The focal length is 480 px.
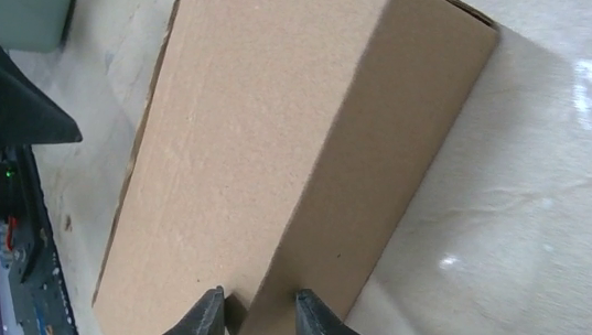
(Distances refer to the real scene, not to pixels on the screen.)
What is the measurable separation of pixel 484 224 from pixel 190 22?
0.122m

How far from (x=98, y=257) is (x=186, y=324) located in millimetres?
277

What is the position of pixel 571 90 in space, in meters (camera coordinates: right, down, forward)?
(0.073, -0.020, 0.132)

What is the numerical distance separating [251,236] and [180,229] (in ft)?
0.138

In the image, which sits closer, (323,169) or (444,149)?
(323,169)

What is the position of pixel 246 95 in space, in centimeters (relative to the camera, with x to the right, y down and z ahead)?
(-1.6, -2.2, 15.0)

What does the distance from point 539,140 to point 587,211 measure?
0.074 feet

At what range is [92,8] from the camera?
39.2 centimetres

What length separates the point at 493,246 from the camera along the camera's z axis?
0.142 m

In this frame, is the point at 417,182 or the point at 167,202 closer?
the point at 417,182

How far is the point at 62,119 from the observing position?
0.783ft

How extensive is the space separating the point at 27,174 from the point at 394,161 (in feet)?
1.493

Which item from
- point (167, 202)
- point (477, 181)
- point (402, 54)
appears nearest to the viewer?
point (402, 54)

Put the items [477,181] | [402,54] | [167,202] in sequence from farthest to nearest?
[167,202] > [477,181] > [402,54]

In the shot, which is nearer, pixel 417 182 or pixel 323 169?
pixel 323 169

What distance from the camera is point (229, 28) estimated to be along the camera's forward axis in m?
0.159

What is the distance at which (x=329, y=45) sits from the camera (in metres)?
0.127

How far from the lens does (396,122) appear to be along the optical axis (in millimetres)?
138

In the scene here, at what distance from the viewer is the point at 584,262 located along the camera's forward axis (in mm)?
125

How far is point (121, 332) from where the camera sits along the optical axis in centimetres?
20.0

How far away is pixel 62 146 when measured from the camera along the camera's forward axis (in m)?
0.426

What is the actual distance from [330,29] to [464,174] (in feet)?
0.204

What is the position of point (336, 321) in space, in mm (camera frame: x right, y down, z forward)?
(9, 35, 108)
